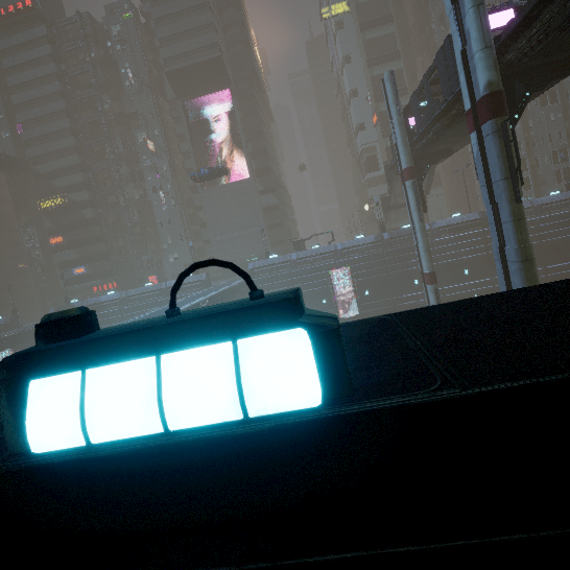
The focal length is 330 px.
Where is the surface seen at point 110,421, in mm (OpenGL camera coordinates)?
(-601, -466, -1188)

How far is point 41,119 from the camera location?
179ft

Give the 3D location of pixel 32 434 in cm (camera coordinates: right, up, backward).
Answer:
(-89, -53, -123)

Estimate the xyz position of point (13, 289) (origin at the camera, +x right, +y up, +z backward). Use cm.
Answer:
(-5397, -78, -6726)

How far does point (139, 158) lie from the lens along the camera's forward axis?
5635 centimetres

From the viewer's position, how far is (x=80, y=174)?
2152 inches

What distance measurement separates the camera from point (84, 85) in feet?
183

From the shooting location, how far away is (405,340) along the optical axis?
1.68 metres

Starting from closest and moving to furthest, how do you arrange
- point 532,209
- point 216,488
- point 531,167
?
point 216,488 → point 532,209 → point 531,167

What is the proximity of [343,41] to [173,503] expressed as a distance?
7111cm

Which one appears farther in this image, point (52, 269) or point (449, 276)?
point (52, 269)

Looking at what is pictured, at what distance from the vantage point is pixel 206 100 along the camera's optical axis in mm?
67727

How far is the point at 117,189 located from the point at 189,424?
207ft

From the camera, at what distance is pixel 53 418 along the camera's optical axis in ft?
4.01

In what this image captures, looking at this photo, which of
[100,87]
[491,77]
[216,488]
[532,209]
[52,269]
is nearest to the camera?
[216,488]

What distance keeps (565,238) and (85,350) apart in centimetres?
5064

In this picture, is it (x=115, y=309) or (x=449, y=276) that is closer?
(x=449, y=276)

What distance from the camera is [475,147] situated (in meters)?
15.3

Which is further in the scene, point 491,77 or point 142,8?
point 142,8

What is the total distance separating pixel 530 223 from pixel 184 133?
53092 mm

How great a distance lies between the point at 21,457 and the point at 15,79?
76.5 metres

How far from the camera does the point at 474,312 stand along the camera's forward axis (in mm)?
1864

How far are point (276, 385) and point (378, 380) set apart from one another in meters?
0.45
